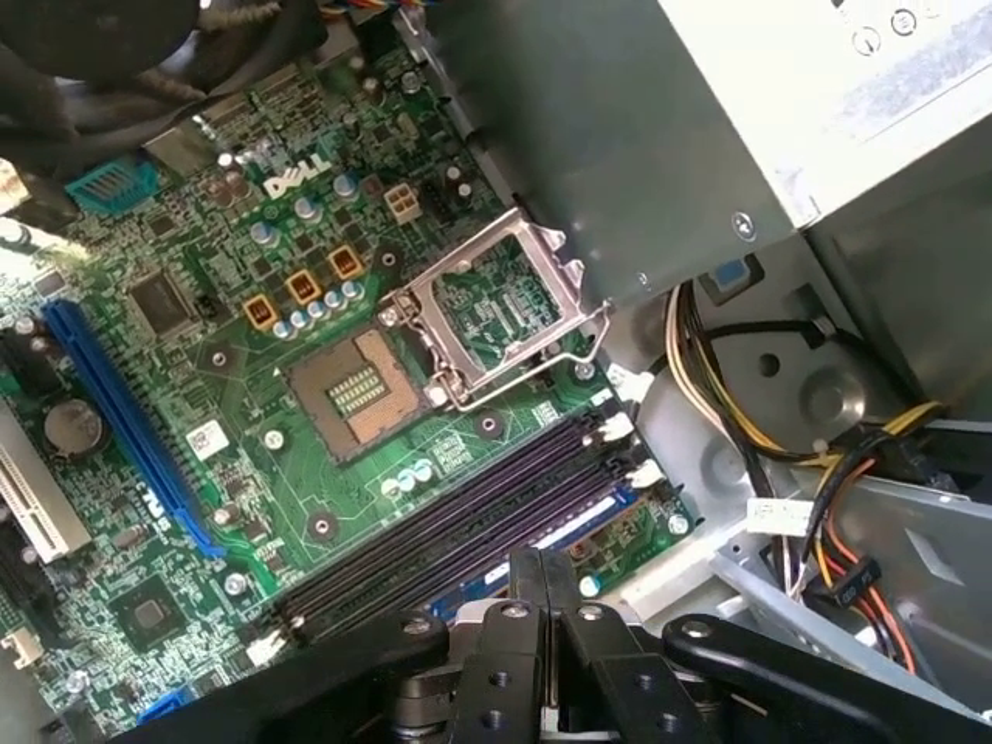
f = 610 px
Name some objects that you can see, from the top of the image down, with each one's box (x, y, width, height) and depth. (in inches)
1. black cooling fan: [0, 0, 326, 178], 6.2 in
2. green computer motherboard: [0, 43, 682, 692], 9.2 in
3. blue RAM module: [42, 299, 183, 259], 8.6 in
4. blue RAM module: [428, 485, 209, 137], 8.6 in
5. blue RAM module: [136, 687, 58, 38], 8.9 in

